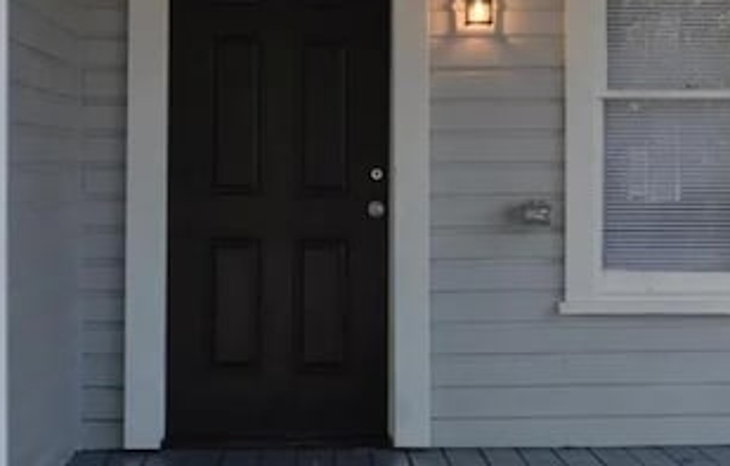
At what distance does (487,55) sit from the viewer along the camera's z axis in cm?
495

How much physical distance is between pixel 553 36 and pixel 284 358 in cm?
163

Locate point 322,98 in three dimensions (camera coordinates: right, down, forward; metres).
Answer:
(-0.17, -0.53, 5.05)

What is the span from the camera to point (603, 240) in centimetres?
504

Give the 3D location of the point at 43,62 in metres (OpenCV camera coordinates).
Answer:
(-1.07, -0.57, 4.24)

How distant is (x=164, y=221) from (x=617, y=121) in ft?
5.90

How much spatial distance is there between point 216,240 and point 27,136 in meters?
1.17

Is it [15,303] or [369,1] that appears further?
[369,1]

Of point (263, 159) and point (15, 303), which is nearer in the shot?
point (15, 303)

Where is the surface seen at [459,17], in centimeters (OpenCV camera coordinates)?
(36, -82, 492)

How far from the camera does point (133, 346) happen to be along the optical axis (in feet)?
16.0

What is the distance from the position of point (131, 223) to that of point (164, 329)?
0.43 metres

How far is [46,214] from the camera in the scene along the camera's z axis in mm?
4281

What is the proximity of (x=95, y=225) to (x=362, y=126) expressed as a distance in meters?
1.10

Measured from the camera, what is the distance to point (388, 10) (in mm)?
5034

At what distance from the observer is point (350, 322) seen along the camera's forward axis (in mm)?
5082

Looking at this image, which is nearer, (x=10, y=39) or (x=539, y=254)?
(x=10, y=39)

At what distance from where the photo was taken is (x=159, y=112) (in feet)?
16.0

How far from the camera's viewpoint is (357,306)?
5080 millimetres

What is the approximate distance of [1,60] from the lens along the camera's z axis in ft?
11.9

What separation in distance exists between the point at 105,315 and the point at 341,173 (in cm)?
106
